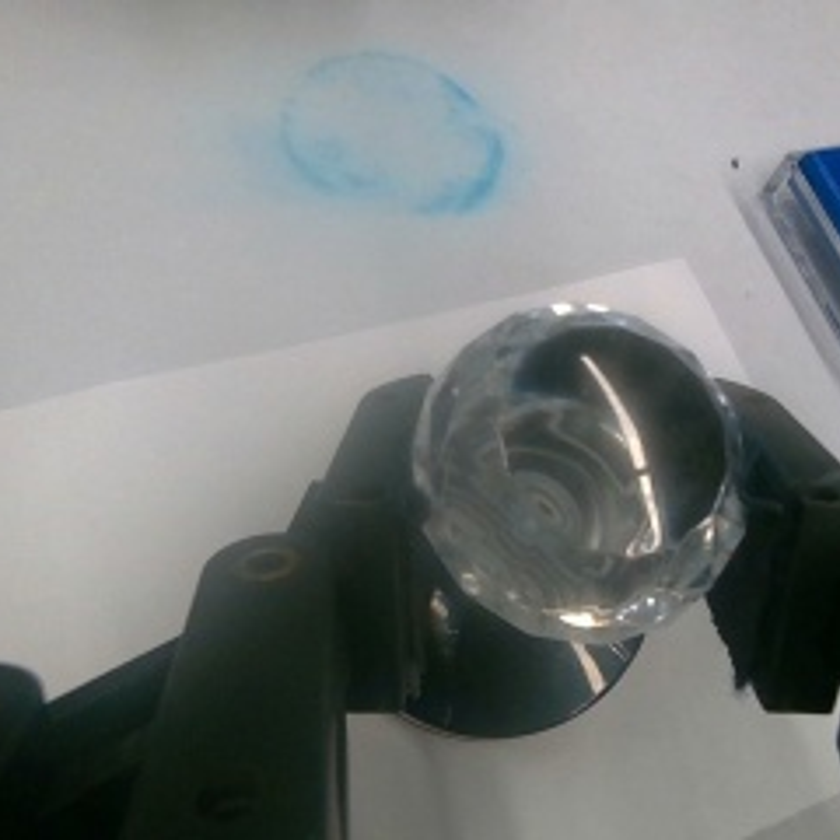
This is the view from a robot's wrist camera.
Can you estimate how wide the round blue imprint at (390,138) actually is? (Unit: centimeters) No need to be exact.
5 centimeters
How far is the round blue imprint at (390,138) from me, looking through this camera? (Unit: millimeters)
166 millimeters
